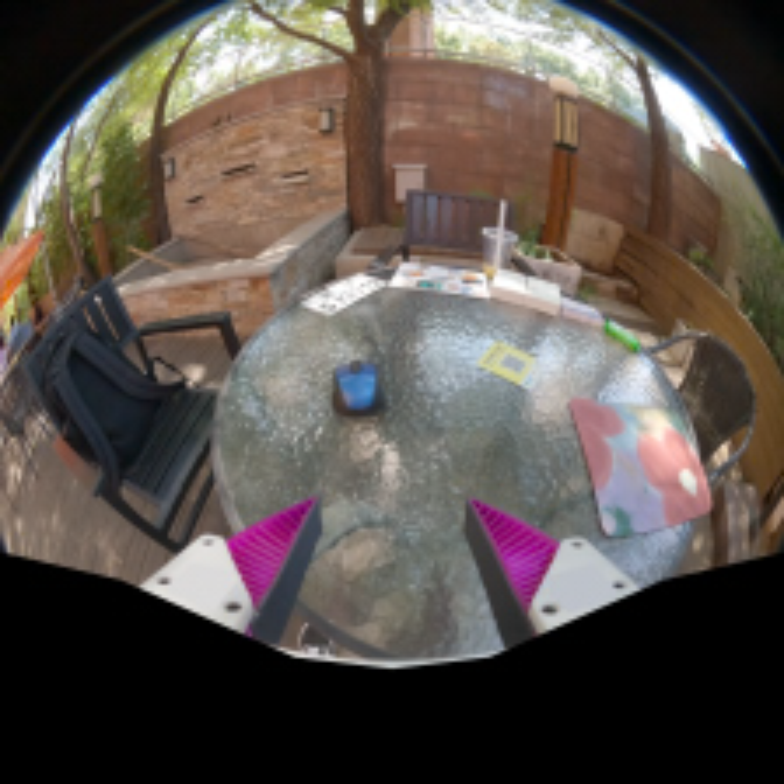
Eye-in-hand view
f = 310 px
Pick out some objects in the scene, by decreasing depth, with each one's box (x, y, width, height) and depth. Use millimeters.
1. white box: [392, 164, 35, 39], 2558 mm
2. black outdoor armchair: [371, 189, 129, 81], 1148 mm
3. white paper sheet: [388, 262, 102, 36], 664 mm
4. clear plastic cup: [483, 228, 35, 52], 662 mm
5. white paper sheet: [301, 273, 87, 42], 606 mm
6. white box: [490, 270, 70, 45], 568 mm
7. green marker: [606, 318, 34, 36], 485 mm
8. yellow sticky note: [480, 343, 56, 42], 436 mm
9. blue computer mouse: [332, 360, 50, 56], 349 mm

